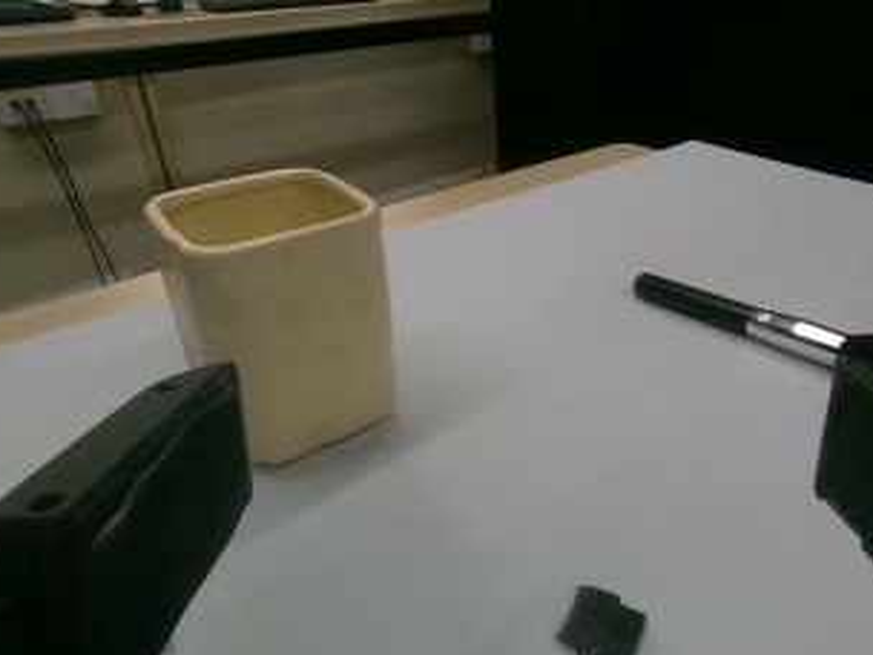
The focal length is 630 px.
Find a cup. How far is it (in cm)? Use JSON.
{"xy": [279, 308], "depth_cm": 24.0}
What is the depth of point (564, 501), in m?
0.264
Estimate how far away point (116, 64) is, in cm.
92.3
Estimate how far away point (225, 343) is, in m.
0.239
